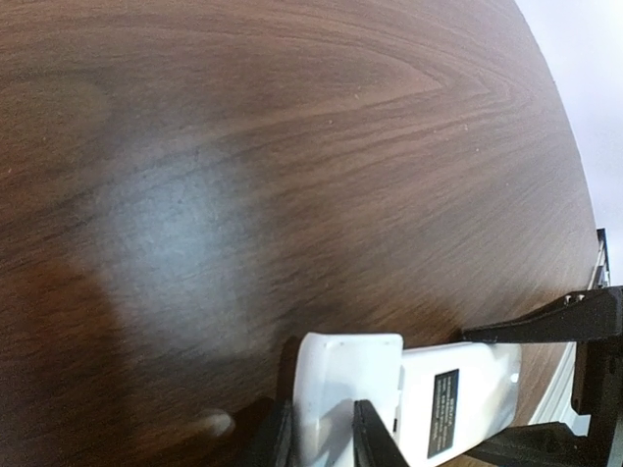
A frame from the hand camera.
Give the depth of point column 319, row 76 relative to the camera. Roughly 12.7 centimeters.
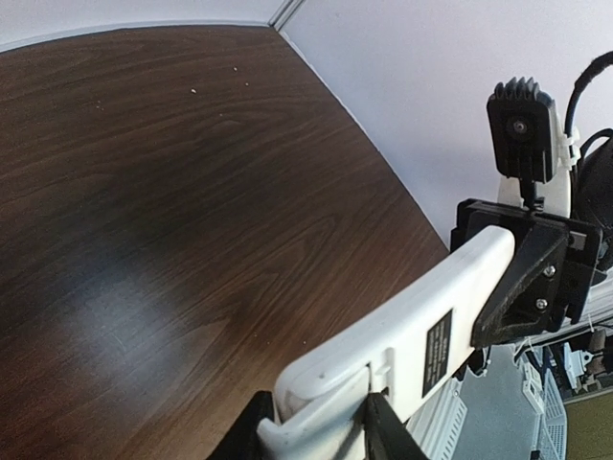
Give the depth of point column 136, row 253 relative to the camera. Roughly 26.6 centimeters.
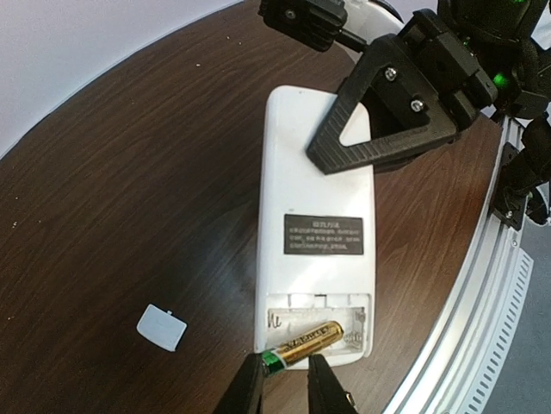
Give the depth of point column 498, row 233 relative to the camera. Roughly 36.0 centimeters.
